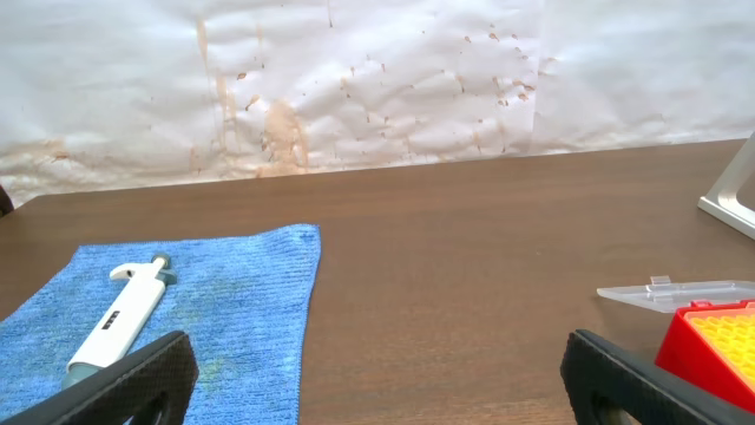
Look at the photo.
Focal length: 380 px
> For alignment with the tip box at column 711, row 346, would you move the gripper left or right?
right
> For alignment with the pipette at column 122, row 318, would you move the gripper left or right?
left
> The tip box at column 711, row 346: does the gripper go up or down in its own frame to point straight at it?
down
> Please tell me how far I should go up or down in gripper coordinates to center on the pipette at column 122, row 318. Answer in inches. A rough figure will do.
down 6in
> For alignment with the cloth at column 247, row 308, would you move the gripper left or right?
left
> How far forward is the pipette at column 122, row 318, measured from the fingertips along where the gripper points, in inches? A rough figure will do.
roughly 7in
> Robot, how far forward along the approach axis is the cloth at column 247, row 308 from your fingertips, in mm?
roughly 199mm
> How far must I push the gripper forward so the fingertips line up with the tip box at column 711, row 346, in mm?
roughly 104mm
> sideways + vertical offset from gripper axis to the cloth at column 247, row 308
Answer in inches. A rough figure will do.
left 5in; down 6in
